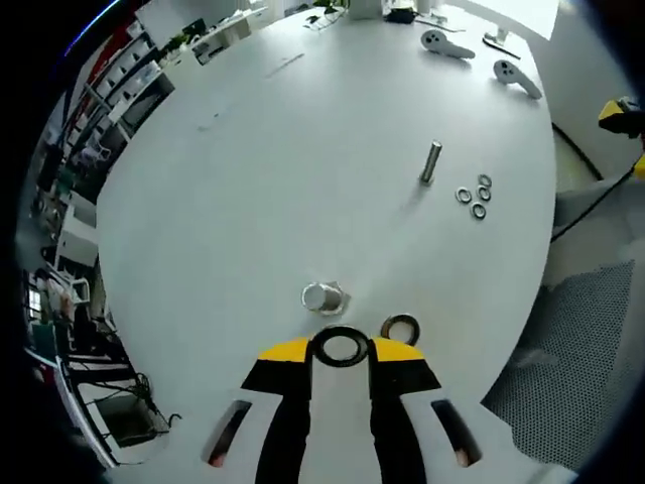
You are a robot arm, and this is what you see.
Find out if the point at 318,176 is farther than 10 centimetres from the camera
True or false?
true
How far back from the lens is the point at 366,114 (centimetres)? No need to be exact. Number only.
25
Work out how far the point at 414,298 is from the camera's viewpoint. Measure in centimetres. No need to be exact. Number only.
18
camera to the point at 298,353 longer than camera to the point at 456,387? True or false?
false
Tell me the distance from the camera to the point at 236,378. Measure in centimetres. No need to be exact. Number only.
19
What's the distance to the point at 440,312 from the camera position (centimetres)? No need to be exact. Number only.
18
